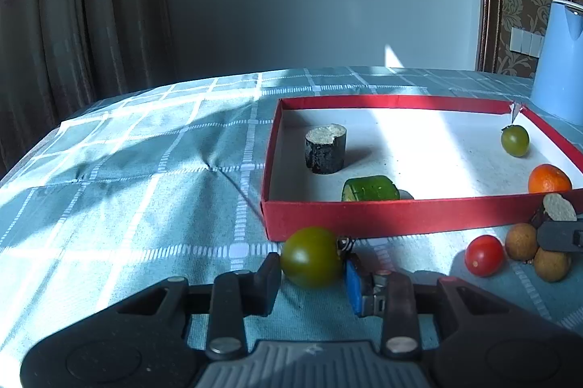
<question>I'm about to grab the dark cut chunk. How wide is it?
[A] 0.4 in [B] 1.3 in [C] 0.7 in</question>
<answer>B</answer>
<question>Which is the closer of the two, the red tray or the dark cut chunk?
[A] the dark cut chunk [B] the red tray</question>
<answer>B</answer>
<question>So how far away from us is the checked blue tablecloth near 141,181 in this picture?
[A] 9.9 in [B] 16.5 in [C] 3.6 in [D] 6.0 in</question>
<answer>A</answer>
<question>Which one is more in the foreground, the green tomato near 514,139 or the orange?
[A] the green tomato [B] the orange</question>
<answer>B</answer>
